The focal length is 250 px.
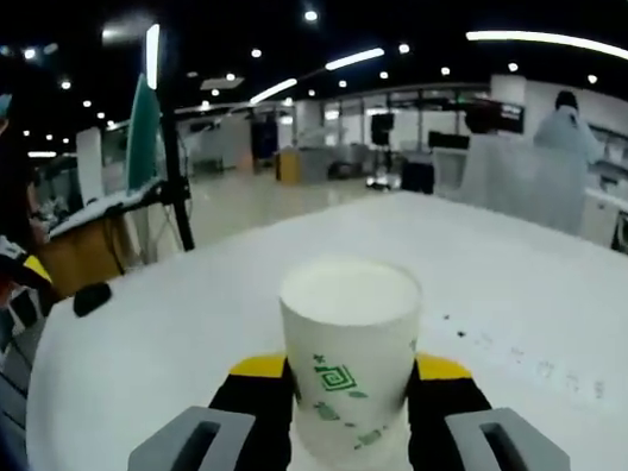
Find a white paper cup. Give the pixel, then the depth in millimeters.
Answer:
[350,359], 71 millimeters

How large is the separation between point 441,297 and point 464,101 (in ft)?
18.064

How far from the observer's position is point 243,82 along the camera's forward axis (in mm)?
4876

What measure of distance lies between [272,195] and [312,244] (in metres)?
4.225

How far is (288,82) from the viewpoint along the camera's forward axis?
5.118 meters

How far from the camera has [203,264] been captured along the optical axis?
18.25 inches

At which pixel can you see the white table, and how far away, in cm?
[550,347], 17.3 cm

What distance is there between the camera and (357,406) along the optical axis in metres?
0.074

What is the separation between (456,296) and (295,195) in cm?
426.0

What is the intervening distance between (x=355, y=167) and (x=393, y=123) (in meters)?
1.553

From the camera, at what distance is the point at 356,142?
551.2 centimetres

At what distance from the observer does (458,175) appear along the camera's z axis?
155.7cm

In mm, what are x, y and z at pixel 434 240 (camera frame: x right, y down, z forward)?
(255, 10, 490)

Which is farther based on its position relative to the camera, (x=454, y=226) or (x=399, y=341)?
(x=454, y=226)

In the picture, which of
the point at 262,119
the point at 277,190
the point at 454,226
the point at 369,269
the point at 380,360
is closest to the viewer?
the point at 380,360

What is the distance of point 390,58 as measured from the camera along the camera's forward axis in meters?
4.026

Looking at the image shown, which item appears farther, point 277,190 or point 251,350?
point 277,190

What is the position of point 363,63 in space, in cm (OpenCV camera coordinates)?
(96.0, -385.6, 458.7)

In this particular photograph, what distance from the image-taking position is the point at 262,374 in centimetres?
8.4
